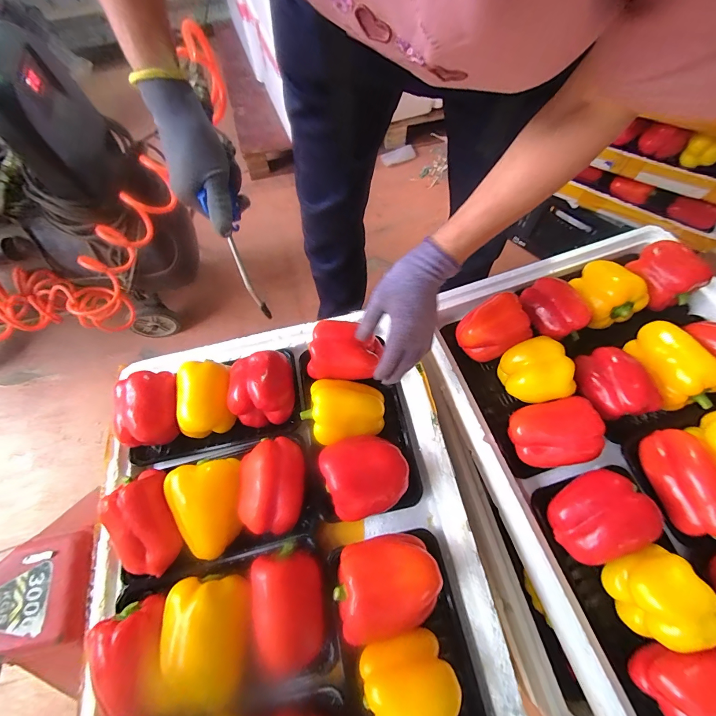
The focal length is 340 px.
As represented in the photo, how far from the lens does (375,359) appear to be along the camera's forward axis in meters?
0.471

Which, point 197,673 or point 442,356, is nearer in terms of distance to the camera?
point 197,673

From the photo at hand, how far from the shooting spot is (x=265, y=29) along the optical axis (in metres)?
1.076

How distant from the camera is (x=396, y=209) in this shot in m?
1.281

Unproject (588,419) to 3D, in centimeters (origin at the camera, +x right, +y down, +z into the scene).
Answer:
(28.0, 7.5, 41.6)

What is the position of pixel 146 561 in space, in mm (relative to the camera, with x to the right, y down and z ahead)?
(-248, 238, 402)

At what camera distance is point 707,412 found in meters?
0.440

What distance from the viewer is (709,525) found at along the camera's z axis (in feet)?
1.234

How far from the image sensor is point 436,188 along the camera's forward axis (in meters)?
1.262

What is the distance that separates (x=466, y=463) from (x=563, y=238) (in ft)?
2.623

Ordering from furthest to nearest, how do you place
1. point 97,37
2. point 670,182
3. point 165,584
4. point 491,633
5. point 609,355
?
point 97,37
point 670,182
point 609,355
point 165,584
point 491,633

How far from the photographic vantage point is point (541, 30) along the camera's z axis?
0.591ft

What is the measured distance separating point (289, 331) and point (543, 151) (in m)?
0.387

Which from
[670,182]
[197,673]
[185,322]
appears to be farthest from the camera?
[185,322]

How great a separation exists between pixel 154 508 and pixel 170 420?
11.0cm

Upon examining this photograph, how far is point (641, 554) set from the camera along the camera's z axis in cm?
36.9

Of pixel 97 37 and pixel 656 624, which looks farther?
pixel 97 37

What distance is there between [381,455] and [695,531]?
35.8 cm

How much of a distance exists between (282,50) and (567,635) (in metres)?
0.774

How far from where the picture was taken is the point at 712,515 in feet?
1.207

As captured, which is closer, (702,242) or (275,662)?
(275,662)

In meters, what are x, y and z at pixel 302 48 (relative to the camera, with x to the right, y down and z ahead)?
(-0.068, -0.378, 0.420)

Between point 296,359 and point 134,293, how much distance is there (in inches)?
19.49
